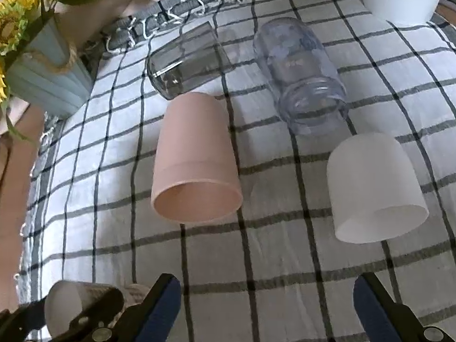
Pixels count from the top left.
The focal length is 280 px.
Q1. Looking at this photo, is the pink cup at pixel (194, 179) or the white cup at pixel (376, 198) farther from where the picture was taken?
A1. The pink cup is deeper.

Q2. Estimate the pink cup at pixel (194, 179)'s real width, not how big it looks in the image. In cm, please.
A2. That'd be about 6.7 centimeters.

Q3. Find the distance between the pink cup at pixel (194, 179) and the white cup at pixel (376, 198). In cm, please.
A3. About 12.3 centimeters.

